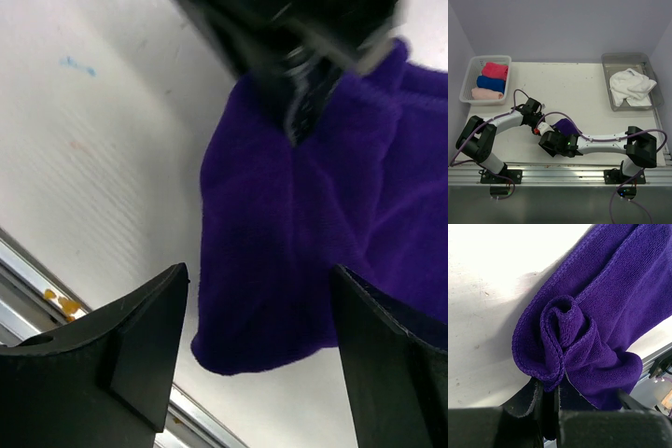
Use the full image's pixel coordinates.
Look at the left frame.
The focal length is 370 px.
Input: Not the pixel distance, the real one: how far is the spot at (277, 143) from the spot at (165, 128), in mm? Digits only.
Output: 62
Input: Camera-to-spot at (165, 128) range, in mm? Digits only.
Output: 188
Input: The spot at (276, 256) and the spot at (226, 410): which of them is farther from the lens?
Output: spot at (226, 410)
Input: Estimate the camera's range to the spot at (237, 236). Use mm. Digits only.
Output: 159
